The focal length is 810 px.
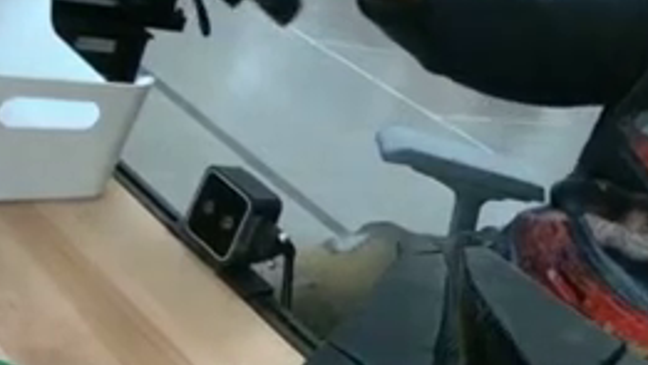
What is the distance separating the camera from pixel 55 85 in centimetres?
45.1

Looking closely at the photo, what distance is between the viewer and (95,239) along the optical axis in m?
0.447

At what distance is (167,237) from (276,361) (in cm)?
11.2

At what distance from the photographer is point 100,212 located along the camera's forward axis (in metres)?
0.482

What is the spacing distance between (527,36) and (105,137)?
31.6 cm

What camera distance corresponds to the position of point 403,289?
91 millimetres

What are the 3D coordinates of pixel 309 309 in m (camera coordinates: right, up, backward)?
(-0.008, -0.075, -0.485)

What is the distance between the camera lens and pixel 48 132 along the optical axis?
46.3 centimetres

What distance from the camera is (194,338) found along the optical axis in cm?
41.0

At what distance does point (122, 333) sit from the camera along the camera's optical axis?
390 mm

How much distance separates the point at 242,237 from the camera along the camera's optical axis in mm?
481

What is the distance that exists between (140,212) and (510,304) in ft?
1.429

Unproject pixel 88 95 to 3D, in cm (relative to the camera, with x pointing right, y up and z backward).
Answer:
(-13.4, 5.0, -46.7)

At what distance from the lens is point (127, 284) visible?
0.425 m

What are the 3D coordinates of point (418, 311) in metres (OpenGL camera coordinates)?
(0.010, -0.013, -0.084)
